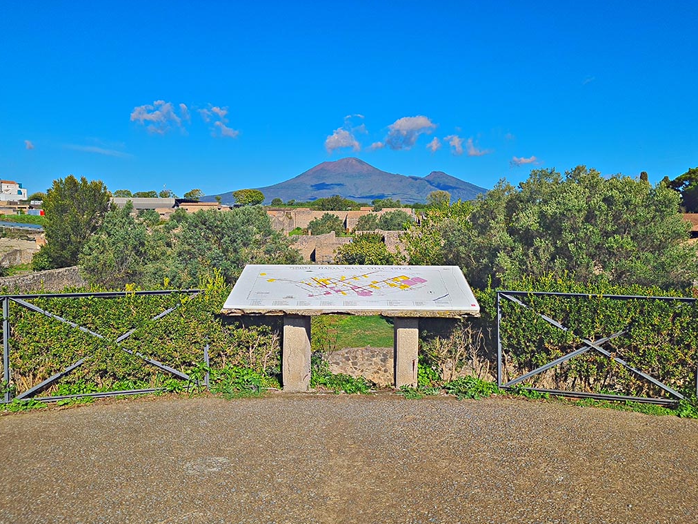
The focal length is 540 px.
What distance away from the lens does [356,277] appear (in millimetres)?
7645

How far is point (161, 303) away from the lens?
6.78 metres

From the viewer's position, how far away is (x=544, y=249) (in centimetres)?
1227

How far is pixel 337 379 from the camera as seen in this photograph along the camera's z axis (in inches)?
281

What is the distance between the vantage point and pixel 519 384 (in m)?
6.85

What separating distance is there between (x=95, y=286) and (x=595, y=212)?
33.2 feet

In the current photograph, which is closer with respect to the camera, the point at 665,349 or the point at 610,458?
the point at 610,458

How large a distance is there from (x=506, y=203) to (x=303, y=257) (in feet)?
45.0

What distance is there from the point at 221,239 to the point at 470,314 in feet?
44.8

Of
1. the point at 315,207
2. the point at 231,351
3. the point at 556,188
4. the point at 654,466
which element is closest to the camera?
the point at 654,466

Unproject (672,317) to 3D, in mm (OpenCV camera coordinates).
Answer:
(3754, 641, 6287)

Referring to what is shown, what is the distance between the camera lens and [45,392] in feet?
21.7

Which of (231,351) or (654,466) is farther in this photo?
(231,351)

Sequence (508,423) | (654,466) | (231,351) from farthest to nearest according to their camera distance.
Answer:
(231,351)
(508,423)
(654,466)

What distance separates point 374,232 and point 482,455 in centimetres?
2474

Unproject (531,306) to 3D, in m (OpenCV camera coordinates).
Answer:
(2.28, 0.56, 6.77)

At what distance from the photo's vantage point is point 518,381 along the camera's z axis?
679 cm

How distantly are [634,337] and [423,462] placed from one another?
3.16 m

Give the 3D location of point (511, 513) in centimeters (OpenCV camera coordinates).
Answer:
(124, 192, 413)

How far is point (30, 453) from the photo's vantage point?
5179 millimetres

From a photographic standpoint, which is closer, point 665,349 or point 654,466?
point 654,466

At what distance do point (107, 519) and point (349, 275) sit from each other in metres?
4.47

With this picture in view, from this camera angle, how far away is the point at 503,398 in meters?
6.73
